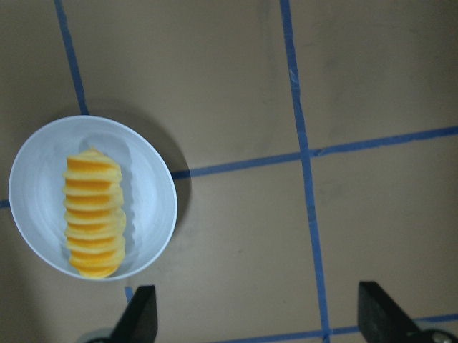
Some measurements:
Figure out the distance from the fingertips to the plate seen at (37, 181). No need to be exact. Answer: 35 cm
